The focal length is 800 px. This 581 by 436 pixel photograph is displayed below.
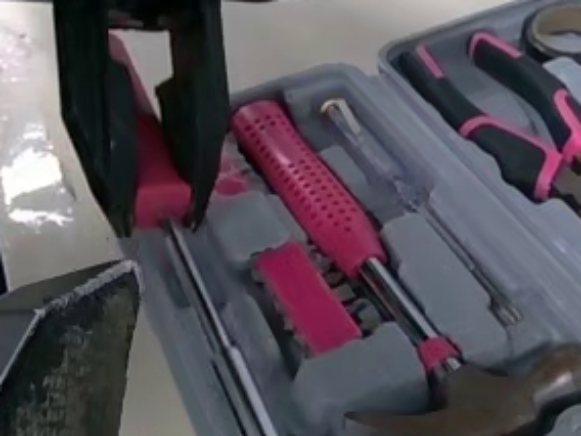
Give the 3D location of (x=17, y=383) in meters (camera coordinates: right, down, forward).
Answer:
(-0.023, 0.014, 0.068)

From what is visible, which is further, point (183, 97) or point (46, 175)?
point (46, 175)

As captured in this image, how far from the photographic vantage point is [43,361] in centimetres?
7.3

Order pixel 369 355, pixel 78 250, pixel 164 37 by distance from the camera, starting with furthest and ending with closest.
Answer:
pixel 164 37 > pixel 78 250 > pixel 369 355

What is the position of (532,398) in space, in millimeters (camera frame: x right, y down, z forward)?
(68, 50, 218)

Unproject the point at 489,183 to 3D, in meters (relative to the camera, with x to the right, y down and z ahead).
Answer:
(0.071, -0.012, 0.279)

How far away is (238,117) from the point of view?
32.4 centimetres

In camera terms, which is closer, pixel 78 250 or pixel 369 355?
pixel 369 355

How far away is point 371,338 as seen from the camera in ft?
0.794

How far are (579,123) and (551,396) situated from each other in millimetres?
118

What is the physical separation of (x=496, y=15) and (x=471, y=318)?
0.169 meters

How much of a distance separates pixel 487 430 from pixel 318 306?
0.218ft

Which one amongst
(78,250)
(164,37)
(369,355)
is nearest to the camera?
(369,355)

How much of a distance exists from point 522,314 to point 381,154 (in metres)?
0.089

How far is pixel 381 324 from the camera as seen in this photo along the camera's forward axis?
0.249m

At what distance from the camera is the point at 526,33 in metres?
0.349

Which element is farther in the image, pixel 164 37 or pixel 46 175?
pixel 164 37

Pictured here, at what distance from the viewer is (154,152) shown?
10.40 inches

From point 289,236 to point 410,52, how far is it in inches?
4.51

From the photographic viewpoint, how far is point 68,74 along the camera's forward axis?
0.245m

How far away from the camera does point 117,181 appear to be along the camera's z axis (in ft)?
0.810

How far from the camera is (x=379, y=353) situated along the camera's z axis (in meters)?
0.239

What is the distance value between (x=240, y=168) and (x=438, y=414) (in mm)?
126
